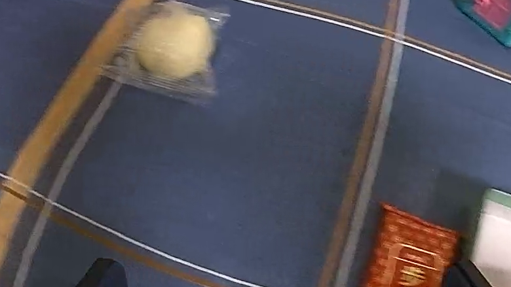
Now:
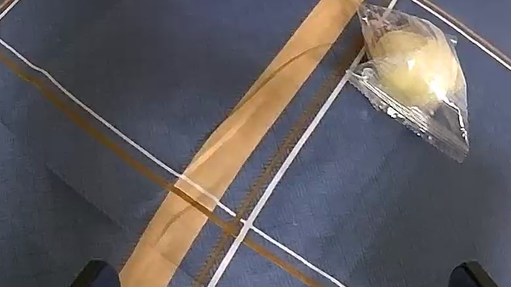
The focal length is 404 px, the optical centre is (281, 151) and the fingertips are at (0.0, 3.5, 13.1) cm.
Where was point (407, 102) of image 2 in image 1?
[159, 74]
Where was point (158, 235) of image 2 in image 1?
out of view
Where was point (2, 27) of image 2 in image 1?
out of view
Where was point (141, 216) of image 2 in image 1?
out of view
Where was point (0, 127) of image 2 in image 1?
out of view
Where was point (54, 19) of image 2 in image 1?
out of view
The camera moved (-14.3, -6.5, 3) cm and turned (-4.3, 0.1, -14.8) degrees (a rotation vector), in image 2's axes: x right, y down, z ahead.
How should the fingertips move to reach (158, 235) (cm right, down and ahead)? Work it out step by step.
In image 1: out of view, so can't triangulate
Estimated depth ≈ 20.3 cm
Right of the camera ≈ -6.5 cm
Down from the camera ≈ 4.5 cm
From the fingertips = (right, down, depth) - fingertips = (-6.5, 4.5, 20.3) - (0.0, 3.5, 13.1) = (-6.5, 1.0, 7.2) cm
Between the fingers? no
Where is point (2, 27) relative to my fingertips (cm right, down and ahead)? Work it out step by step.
In image 1: out of view, so can't triangulate
Estimated depth ≈ 22.8 cm
Right of the camera ≈ -20.0 cm
Down from the camera ≈ -8.9 cm
From the fingertips = (right, down, depth) - fingertips = (-20.0, -8.9, 22.8) - (0.0, 3.5, 13.1) = (-20.0, -12.4, 9.7) cm
Between the fingers? no
